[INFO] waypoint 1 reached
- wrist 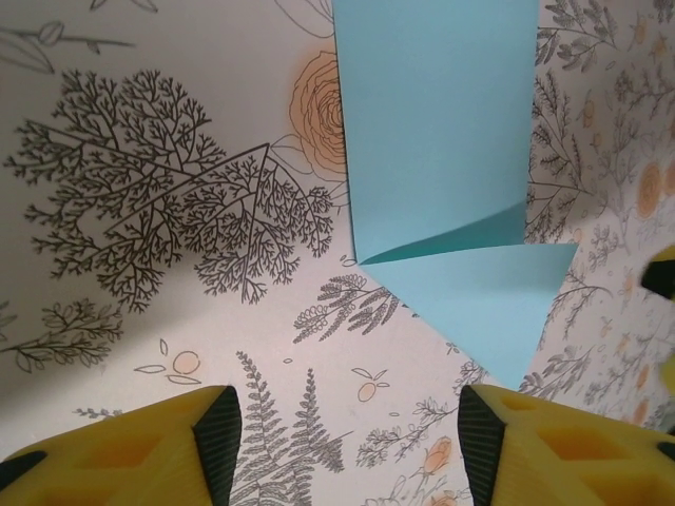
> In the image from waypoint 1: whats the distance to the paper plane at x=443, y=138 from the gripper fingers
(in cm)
11.2 cm
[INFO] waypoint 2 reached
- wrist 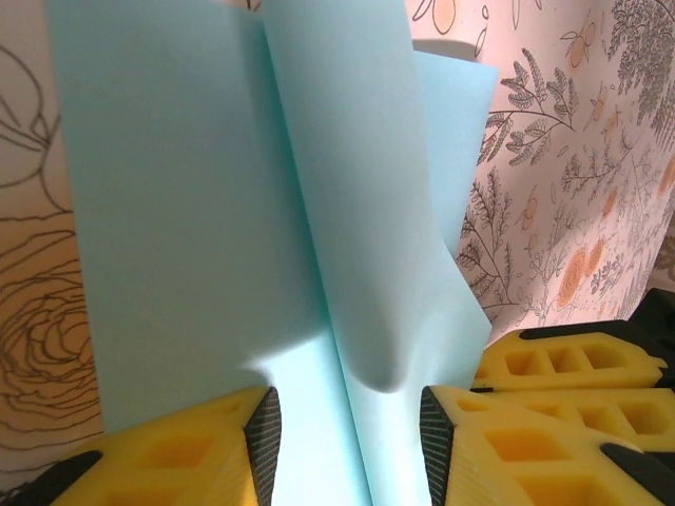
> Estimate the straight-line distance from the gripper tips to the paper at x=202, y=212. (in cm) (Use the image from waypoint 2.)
5.4 cm
